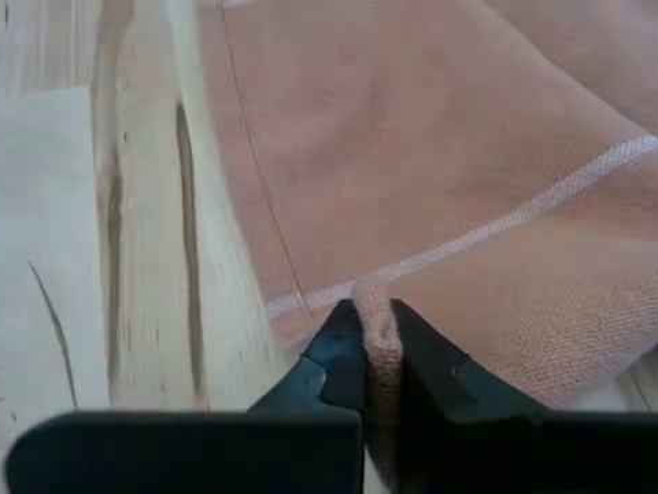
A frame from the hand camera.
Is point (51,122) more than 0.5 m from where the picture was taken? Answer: no
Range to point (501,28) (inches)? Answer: 8.0 in
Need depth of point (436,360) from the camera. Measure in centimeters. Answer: 7.4 cm
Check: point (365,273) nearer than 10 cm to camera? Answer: no
